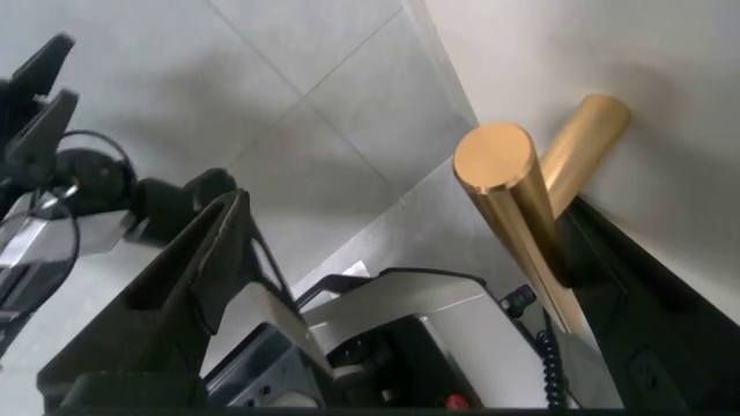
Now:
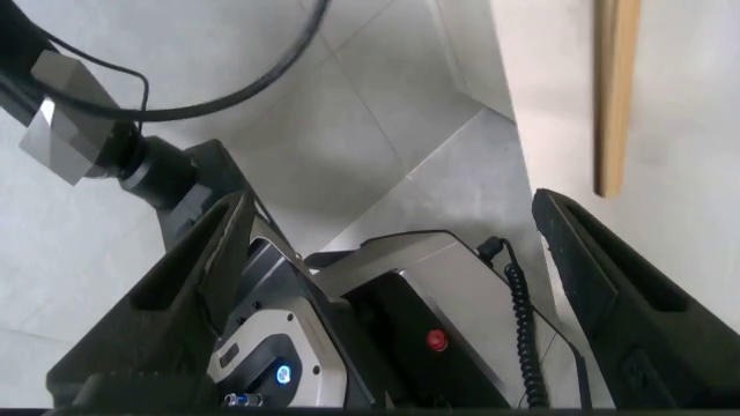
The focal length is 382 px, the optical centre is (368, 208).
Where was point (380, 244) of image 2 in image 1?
[402, 279]
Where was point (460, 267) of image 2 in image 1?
[487, 324]
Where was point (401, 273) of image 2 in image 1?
[423, 319]
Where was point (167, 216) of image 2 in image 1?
hidden
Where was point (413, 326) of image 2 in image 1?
[432, 381]
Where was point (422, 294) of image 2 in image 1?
[444, 346]
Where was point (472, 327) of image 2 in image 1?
[496, 396]
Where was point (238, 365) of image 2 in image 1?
out of view
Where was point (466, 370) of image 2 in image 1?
out of view
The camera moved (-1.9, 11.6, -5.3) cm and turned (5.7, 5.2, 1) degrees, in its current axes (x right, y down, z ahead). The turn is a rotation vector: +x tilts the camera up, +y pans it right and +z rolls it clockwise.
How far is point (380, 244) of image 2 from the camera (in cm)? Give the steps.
Same point in image 1: (402, 279)
Lens distortion: small
Without the rotation = (402, 279) rotated by (-5.7, -5.2, -1) degrees = (369, 319)
Shift in y = 319 - 244 = 75 px
Pixels from centre = 319 - 208 = 111 px
Depth = (focal length * move down - pixels from centre * move ahead) / shift = (382 * 11.6 - 111 * (-5.3)) / 75 = (4431.2 - (-588.3)) / 75 = 5019.5 / 75 = 66.9 cm
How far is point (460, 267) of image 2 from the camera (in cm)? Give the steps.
Same point in image 1: (487, 324)
Lens distortion: small
Without the rotation = (487, 324) rotated by (-5.7, -5.2, -1) degrees = (456, 362)
Shift in y = 362 - 267 = 95 px
Pixels from centre = 362 - 208 = 154 px
Depth = (focal length * move down - pixels from centre * move ahead) / shift = (382 * 11.6 - 154 * (-5.3)) / 95 = (4431.2 - (-816.2)) / 95 = 5247.4 / 95 = 55.2 cm
